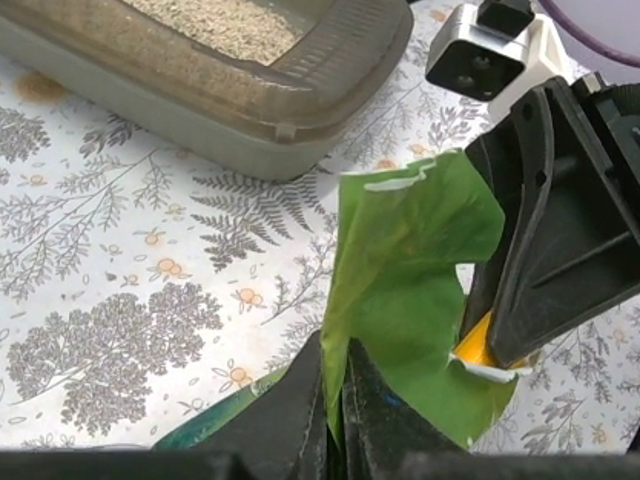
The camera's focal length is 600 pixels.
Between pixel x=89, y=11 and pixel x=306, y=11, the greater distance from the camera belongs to pixel x=306, y=11.
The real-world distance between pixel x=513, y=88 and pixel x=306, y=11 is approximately 36.0cm.
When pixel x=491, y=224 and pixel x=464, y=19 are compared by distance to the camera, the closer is pixel x=491, y=224.
